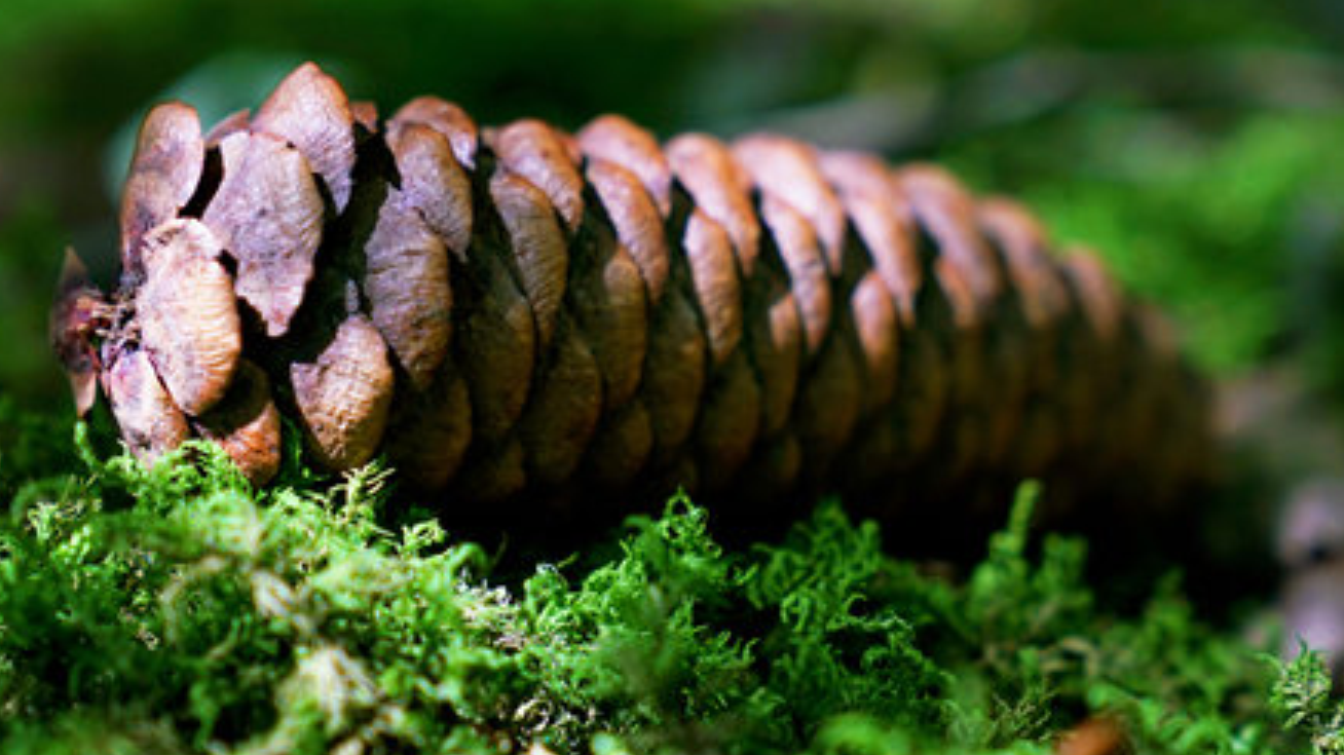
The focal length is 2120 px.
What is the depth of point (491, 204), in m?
0.165
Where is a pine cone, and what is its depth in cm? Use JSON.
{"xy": [618, 325], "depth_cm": 16.4}
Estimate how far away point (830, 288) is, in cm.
17.9
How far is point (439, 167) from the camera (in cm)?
16.4
